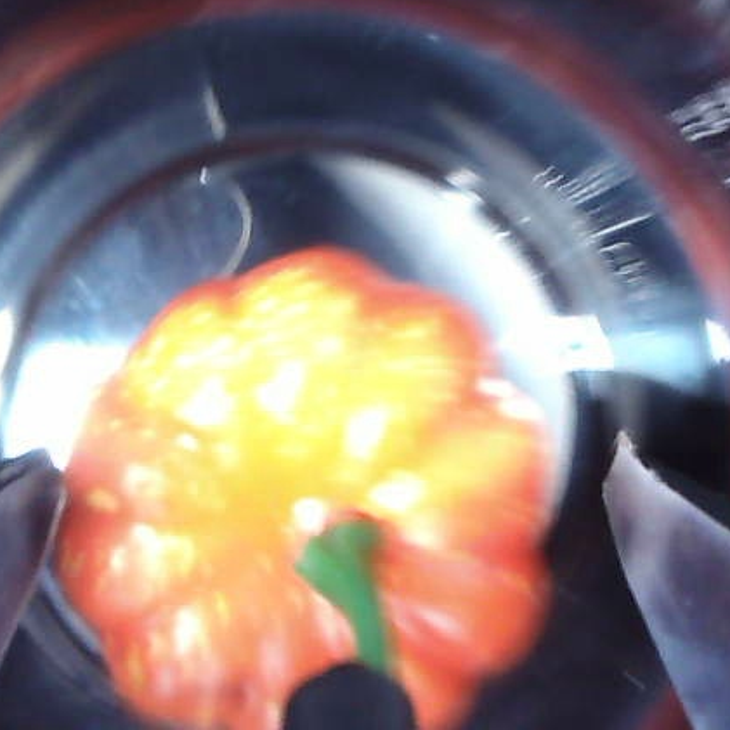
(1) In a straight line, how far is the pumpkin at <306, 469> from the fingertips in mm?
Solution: 28
